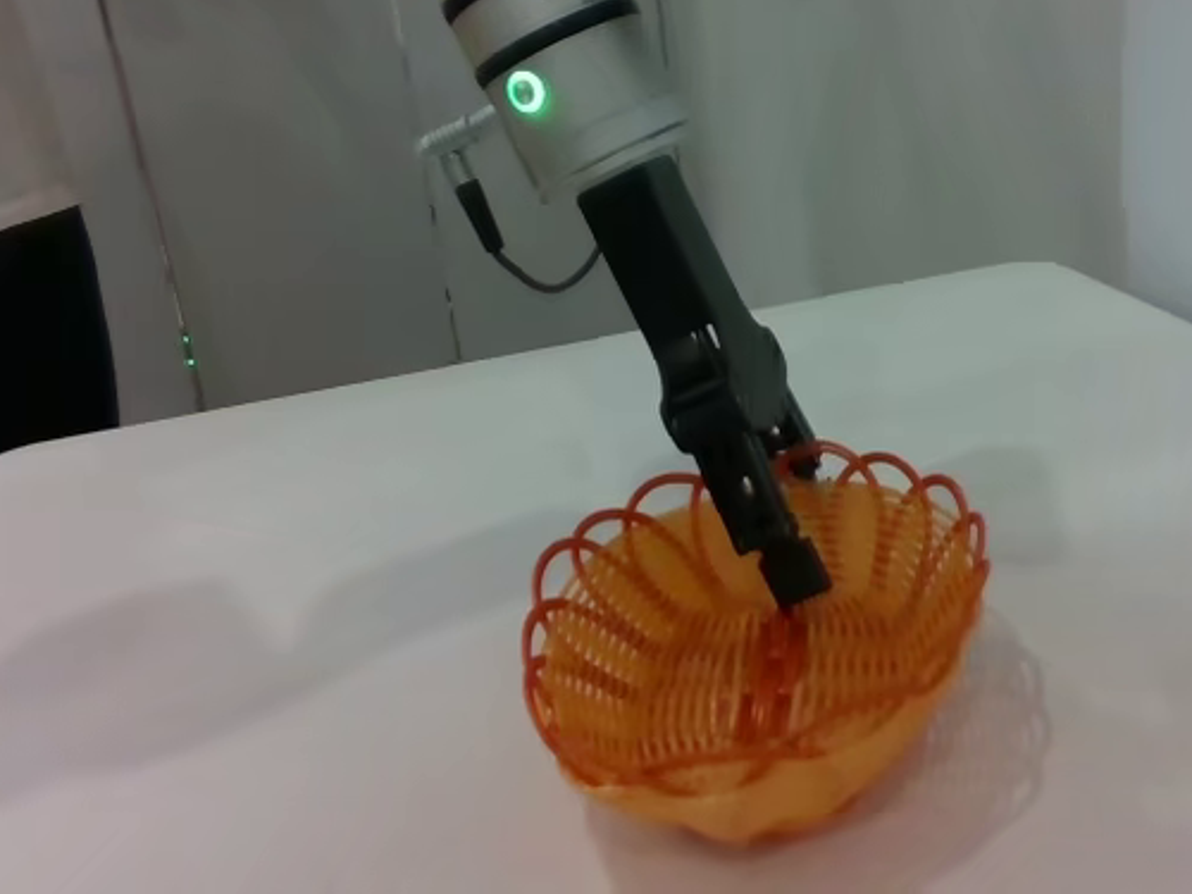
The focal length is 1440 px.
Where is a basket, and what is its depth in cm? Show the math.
Position in the image: (728, 716)
Endpoints: (528, 696), (981, 602)
Size in the image = √((981 − 528)² + (696 − 602)²) = 463 px
Actual size ≈ 13.9 cm
Depth = focal length × actual size ÷ size in the image = 1440 × 13.9 ÷ 463 = 43.2 cm
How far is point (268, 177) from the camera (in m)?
2.03
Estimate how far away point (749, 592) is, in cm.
50.9
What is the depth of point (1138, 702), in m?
0.46
